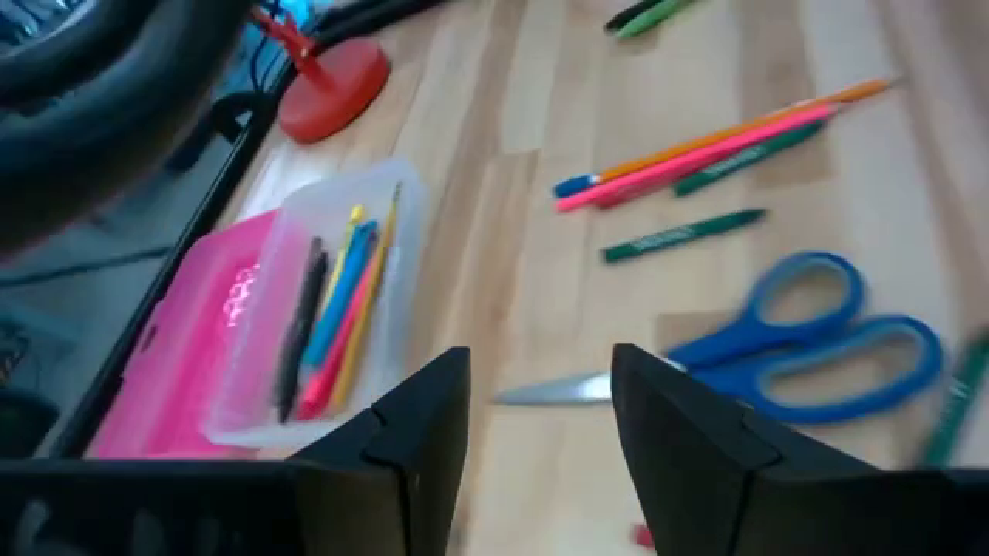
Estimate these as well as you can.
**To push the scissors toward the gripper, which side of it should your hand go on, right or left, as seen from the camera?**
right

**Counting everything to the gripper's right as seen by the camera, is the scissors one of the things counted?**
yes

